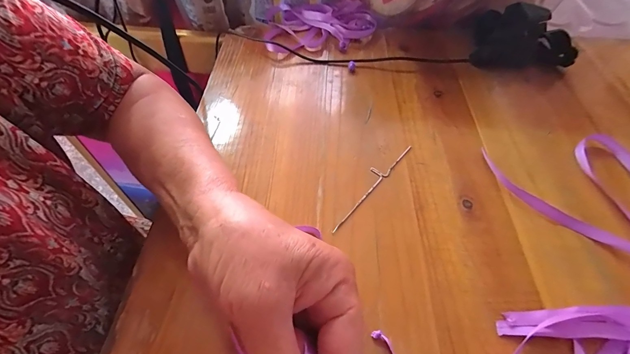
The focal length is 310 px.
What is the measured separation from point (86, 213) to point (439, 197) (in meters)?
0.299

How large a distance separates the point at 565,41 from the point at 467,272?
1.149ft

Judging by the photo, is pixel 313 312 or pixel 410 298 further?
pixel 410 298

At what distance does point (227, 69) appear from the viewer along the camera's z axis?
0.398 metres

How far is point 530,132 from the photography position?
0.331 metres

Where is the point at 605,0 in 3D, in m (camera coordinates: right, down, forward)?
(0.673, -0.410, 0.724)

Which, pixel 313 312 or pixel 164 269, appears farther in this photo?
pixel 164 269

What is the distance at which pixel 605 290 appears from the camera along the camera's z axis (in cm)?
22.9

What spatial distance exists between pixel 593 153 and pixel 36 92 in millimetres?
483

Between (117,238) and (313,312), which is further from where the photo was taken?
(117,238)

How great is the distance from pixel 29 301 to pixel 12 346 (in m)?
0.027

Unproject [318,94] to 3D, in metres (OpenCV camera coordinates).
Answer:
(0.004, -0.095, 0.363)

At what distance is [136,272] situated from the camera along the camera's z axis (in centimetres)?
24.1

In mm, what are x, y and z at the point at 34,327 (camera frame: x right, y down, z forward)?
(-188, 101, 209)

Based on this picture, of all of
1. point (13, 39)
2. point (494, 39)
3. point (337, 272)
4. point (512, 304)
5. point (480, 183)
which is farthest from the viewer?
point (494, 39)

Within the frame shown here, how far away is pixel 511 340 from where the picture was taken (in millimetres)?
209

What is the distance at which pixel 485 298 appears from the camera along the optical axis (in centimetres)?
22.7

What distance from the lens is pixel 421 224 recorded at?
26.5 centimetres

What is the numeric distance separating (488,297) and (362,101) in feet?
0.750

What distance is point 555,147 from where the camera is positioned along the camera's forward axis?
1.051 feet

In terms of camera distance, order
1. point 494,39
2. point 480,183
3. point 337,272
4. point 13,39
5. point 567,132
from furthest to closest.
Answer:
point 494,39, point 567,132, point 480,183, point 13,39, point 337,272

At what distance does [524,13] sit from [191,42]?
48.0 cm

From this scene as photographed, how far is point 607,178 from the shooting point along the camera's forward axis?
293mm
